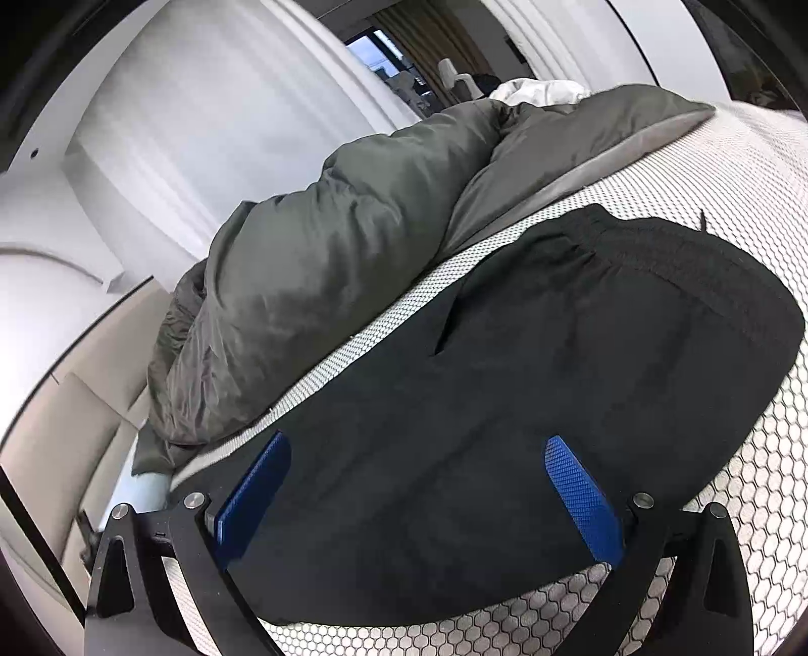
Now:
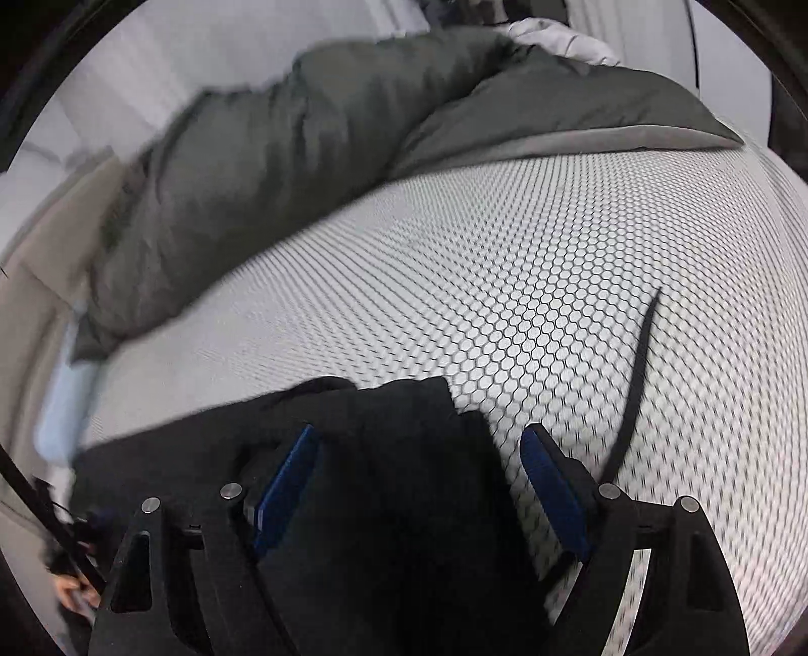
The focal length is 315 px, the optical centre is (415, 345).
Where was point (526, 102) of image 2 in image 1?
[541, 151]
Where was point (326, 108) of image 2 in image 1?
[372, 196]
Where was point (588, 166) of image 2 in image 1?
[613, 187]
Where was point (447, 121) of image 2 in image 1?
[482, 188]
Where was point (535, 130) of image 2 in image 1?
[558, 172]
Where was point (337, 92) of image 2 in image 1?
[377, 180]
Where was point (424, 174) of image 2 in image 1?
[476, 241]
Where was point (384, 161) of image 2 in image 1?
[437, 237]
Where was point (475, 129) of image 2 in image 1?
[509, 187]
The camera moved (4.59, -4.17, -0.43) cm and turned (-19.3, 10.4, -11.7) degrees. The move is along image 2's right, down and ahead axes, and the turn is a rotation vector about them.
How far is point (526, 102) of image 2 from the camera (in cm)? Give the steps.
Match in image 1: (541, 151)
Lens distortion: too large to triangulate
Depth ≈ 29.5 cm
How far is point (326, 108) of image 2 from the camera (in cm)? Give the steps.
Match in image 1: (372, 196)
Lens distortion: too large to triangulate
Depth ≈ 30.6 cm
